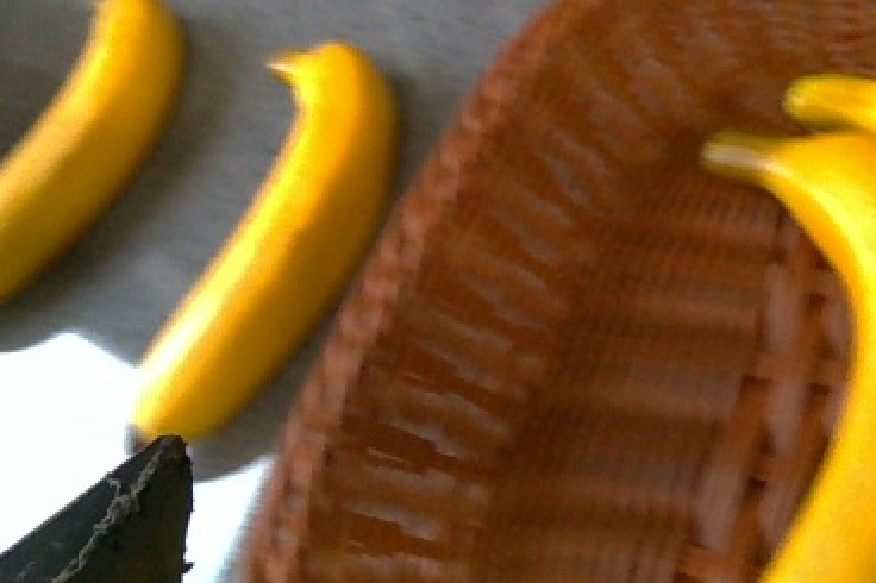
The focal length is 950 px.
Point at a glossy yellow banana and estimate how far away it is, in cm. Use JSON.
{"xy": [303, 234], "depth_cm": 33.7}
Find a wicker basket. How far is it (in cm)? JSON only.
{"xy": [558, 434], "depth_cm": 28.8}
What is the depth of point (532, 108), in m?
0.30
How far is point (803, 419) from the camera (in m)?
0.27
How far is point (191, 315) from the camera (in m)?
0.33
